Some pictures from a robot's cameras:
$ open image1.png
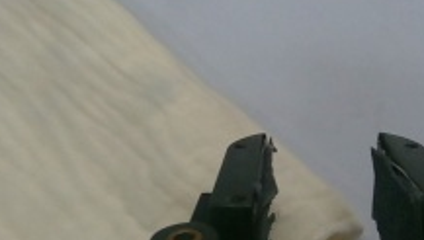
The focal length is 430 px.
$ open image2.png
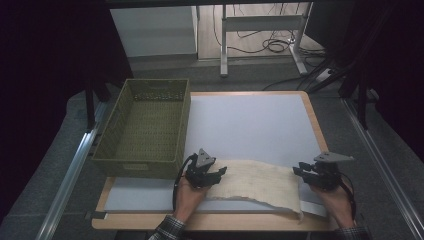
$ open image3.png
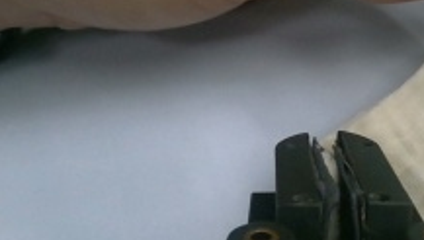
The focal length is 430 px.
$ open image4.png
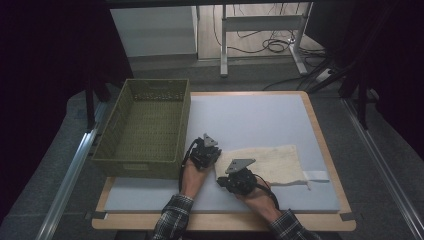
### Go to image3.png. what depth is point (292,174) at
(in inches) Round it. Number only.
3

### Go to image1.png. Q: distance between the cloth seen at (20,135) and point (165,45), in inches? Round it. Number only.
3

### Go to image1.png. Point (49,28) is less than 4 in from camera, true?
no

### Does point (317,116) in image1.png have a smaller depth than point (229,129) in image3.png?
no

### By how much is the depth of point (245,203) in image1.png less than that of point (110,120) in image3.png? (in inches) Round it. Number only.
3

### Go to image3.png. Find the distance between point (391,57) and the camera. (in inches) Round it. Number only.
5

